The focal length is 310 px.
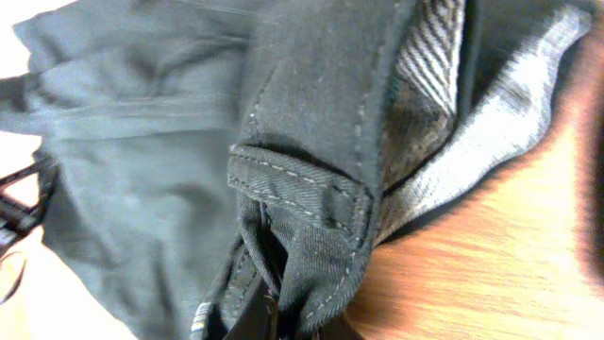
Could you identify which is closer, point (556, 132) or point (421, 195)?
point (556, 132)

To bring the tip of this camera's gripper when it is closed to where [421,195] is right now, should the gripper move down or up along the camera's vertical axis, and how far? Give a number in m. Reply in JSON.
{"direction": "up", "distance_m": 0.024}

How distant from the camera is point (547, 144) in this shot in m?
0.101

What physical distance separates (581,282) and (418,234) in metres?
0.054

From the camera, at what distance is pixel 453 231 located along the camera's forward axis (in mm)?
124

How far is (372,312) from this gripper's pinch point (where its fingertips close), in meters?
0.079

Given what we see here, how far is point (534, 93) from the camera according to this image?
3.83 inches

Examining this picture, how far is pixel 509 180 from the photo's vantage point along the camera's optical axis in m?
0.109

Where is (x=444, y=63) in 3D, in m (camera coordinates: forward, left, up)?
(0.106, -0.051, 0.037)

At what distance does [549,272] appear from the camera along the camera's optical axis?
0.353ft

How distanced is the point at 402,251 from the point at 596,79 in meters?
0.090

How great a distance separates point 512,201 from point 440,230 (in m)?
0.029

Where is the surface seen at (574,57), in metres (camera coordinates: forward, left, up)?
(0.093, -0.085, 0.034)

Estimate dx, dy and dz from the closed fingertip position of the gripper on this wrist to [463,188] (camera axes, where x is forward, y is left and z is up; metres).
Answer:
(0.020, -0.062, 0.028)

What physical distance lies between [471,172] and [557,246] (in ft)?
0.123

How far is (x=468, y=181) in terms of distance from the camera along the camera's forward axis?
11.3 cm

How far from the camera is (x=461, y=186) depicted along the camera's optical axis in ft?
0.376

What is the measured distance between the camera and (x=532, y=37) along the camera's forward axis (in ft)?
0.315

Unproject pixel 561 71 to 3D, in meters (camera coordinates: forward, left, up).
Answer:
(0.095, -0.082, 0.031)

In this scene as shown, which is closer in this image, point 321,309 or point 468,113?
point 321,309

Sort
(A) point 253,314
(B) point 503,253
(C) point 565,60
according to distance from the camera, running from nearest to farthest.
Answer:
1. (A) point 253,314
2. (C) point 565,60
3. (B) point 503,253

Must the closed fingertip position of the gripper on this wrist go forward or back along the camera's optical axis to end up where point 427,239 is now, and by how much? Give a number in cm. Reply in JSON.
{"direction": "forward", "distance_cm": 3.6}

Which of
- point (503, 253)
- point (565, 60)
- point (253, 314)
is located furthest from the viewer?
point (503, 253)

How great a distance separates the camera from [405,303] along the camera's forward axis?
0.143m

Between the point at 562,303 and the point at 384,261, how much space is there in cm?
6.4

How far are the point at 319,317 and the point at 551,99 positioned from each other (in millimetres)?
100
